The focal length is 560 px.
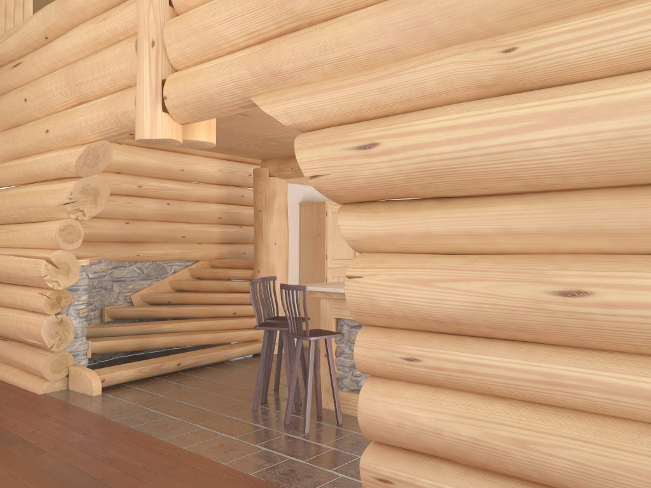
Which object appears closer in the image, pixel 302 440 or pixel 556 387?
pixel 556 387

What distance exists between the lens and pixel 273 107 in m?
3.97

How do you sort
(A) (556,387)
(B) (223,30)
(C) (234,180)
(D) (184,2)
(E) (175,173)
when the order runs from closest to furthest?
(A) (556,387) < (B) (223,30) < (D) (184,2) < (E) (175,173) < (C) (234,180)

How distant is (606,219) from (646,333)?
1.75ft

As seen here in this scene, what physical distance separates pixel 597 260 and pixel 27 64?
6813 millimetres

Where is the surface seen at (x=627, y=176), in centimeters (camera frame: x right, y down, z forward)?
(136, -30, 253)

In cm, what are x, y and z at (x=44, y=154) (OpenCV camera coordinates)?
(-325, -104, 651)

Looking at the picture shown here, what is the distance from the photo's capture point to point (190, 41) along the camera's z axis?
462cm

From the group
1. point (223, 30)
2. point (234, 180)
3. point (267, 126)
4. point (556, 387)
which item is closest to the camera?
point (556, 387)

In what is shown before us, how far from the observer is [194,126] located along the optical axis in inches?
203

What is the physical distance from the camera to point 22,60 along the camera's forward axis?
6.91 meters

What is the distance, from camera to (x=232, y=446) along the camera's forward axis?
4.69 m

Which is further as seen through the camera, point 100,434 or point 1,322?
point 1,322

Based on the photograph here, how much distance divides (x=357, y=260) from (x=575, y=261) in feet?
4.19

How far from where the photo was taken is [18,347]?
6.96 meters

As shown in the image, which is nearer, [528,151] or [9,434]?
[528,151]

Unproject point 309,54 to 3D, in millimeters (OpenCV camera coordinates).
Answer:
(-107, -1248, 3721)

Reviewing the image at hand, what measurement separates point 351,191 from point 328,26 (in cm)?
109

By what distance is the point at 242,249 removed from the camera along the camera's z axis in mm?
10094

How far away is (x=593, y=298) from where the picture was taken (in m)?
2.53

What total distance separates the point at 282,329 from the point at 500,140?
3418 mm

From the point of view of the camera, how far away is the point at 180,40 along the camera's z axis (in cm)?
470

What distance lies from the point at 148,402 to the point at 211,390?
0.77m
